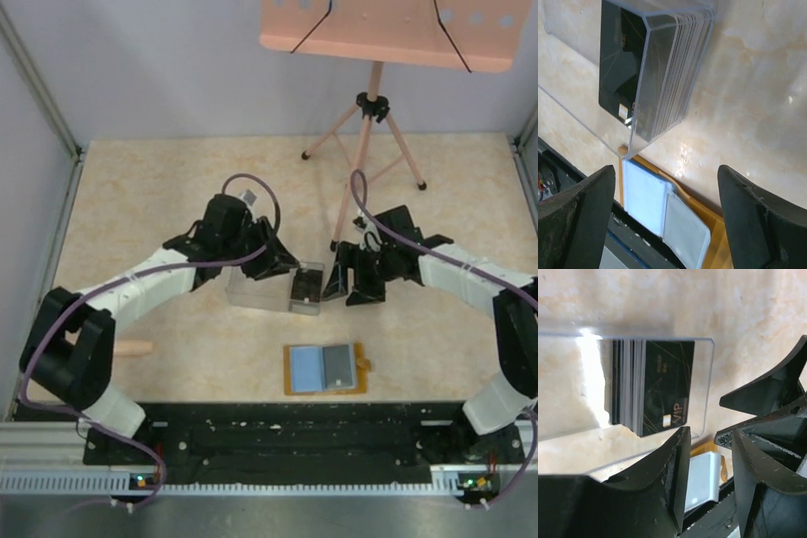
How far from the tips of my gripper is the credit cards located at x=660, y=384? In mm, please.
Answer:
around 83 mm
